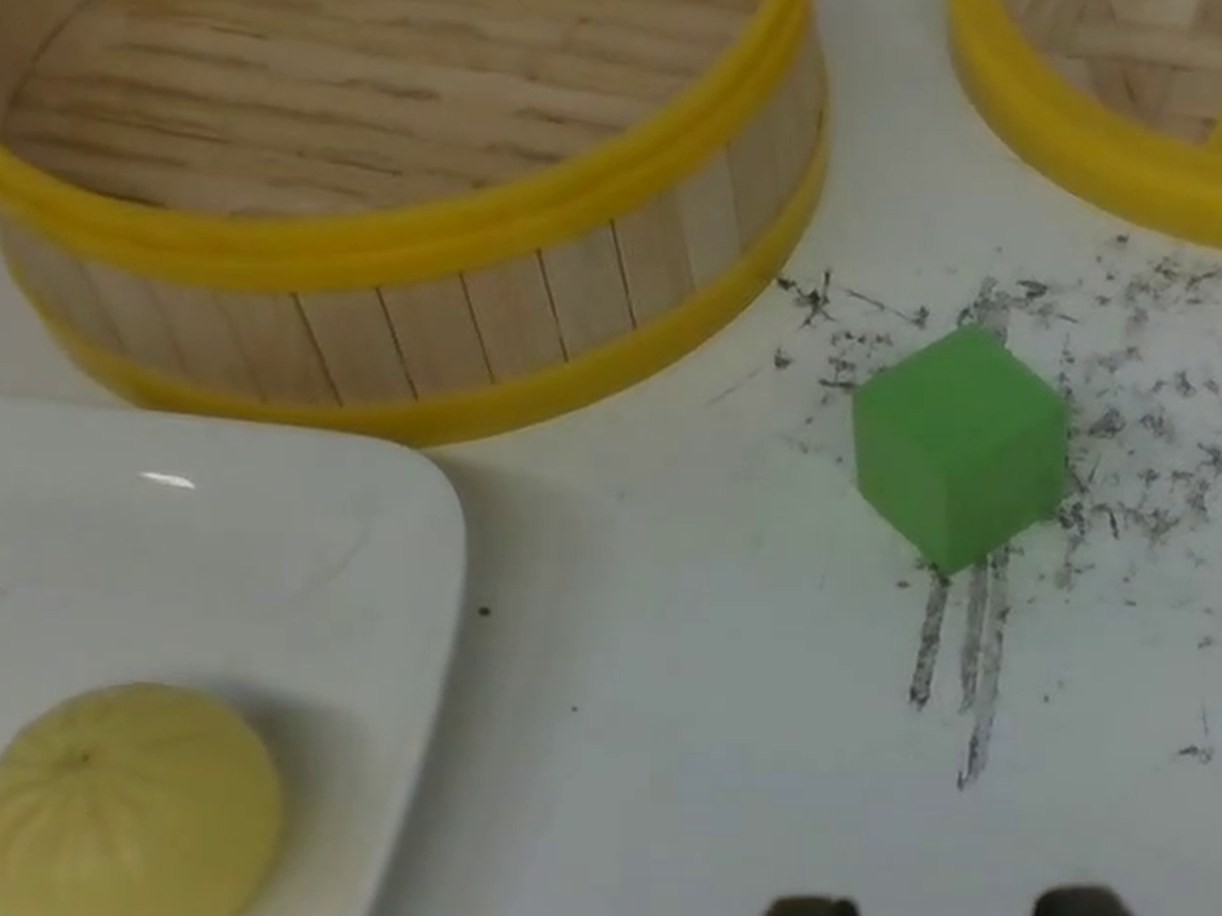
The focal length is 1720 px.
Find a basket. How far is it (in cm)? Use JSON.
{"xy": [381, 111], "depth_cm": 45.3}
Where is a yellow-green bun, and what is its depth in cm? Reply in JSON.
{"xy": [126, 814], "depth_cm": 30.0}
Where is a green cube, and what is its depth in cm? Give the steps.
Position in the image: (954, 419)
Opposite edges: (870, 502), (1052, 390)
Size in pixels = √((1052 − 870)² + (502 − 390)²) = 214 px
Actual size ≈ 4.9 cm
Distance = focal length × actual size ÷ size in pixels = 1720 × 4.9 ÷ 214 = 39.4 cm
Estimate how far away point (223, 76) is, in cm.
46.5
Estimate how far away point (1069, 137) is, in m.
0.453
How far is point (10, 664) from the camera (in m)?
0.372
